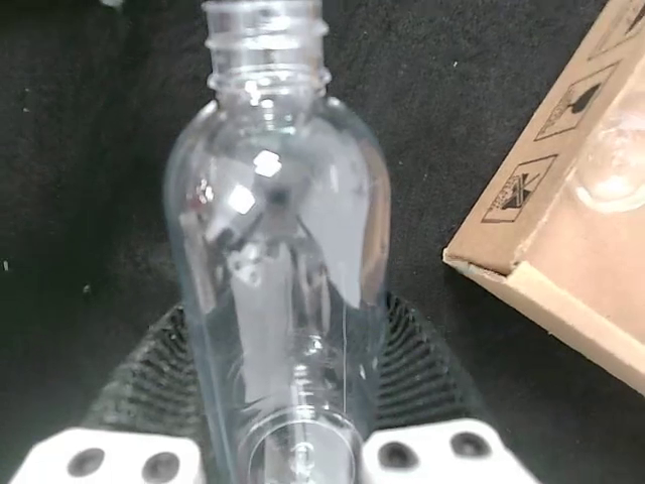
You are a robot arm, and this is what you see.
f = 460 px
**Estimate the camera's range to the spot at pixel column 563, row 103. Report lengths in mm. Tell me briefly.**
About 139 mm.

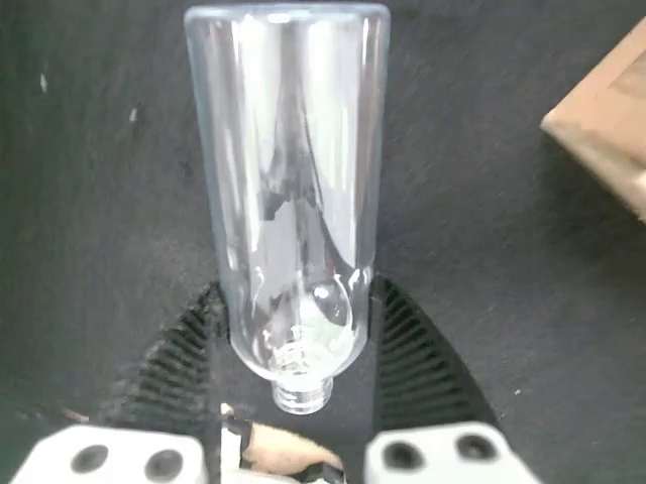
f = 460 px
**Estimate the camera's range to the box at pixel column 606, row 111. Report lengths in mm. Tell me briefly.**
About 108 mm.

